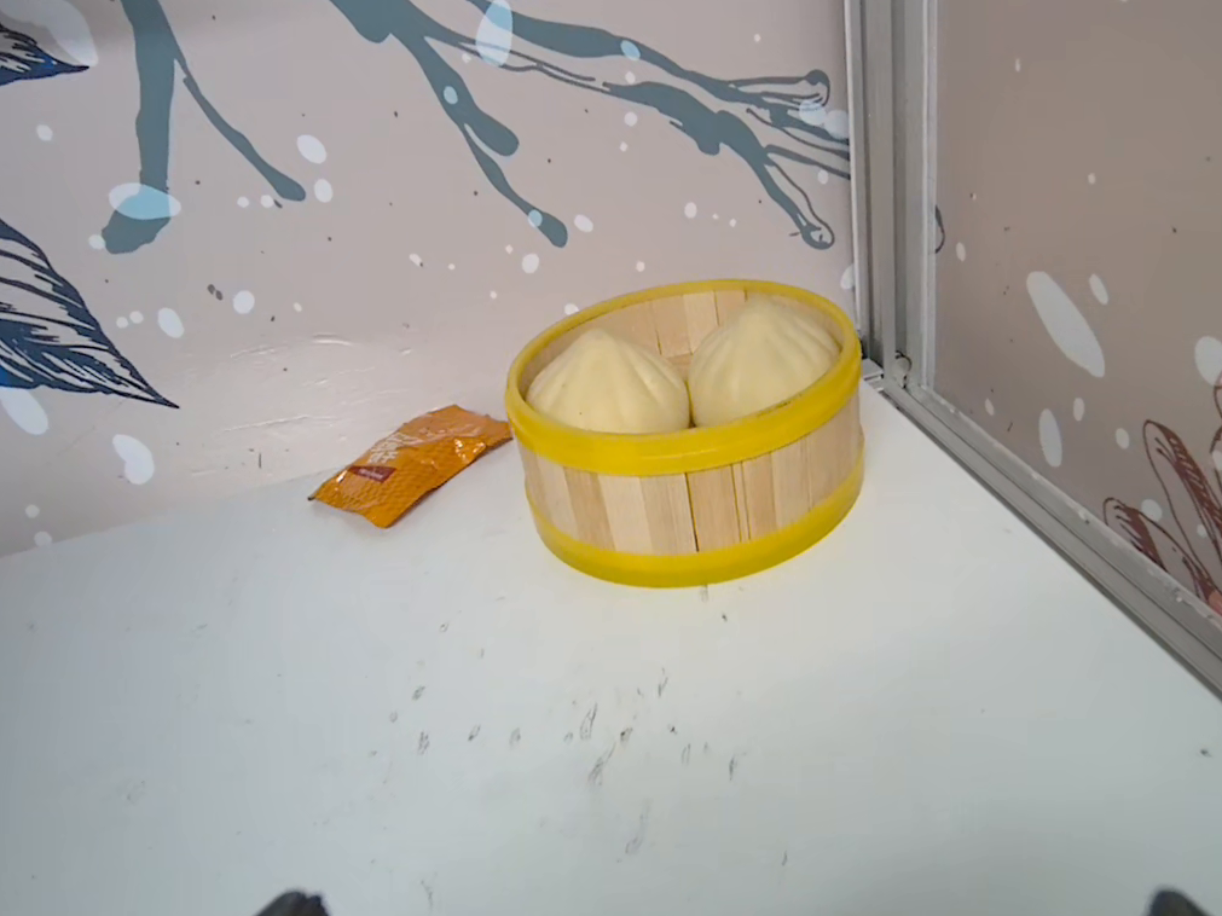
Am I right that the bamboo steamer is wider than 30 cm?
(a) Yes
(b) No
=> (b) No
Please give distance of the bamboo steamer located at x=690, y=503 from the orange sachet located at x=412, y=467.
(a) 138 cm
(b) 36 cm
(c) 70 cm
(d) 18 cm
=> (d) 18 cm
